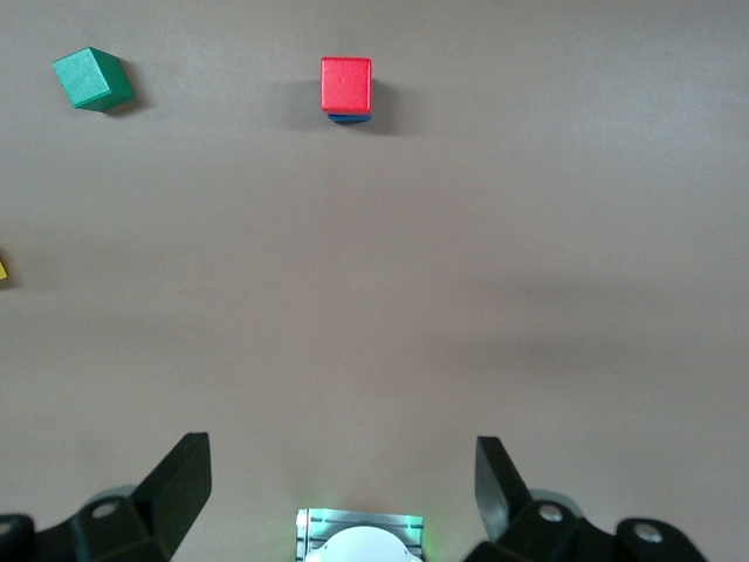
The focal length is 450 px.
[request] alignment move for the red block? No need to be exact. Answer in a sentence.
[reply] To center the red block on the tool axis, the gripper moves 2 centimetres left and 23 centimetres up.
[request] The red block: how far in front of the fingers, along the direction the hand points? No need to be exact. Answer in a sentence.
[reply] Projected onto the approach axis, the distance from the fingertips to the red block comes to 32 centimetres.
